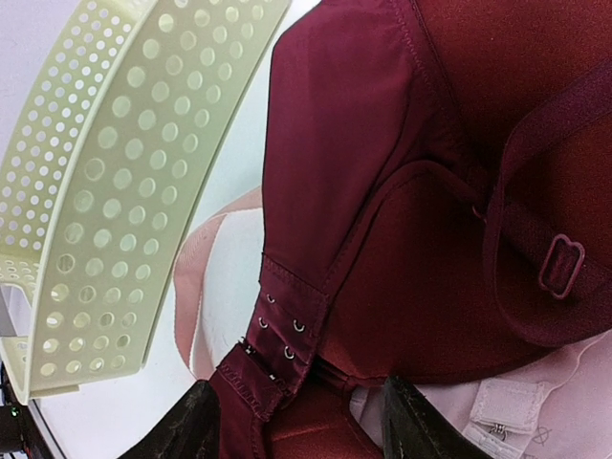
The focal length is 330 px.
* **the basket wall seen at (x=96, y=191) observed depth:** 0.12 meters.
* **the bra seen at (x=382, y=191) observed depth:** 0.09 meters.
* **the point at (x=425, y=157) observed depth:** 0.09 meters.
* **the point at (x=545, y=304) observed depth:** 0.07 meters.
* **the point at (x=254, y=30) observed depth:** 0.17 meters.
* **the point at (x=202, y=193) observed depth:** 0.18 meters.
* **the point at (x=76, y=298) observed depth:** 0.13 meters.
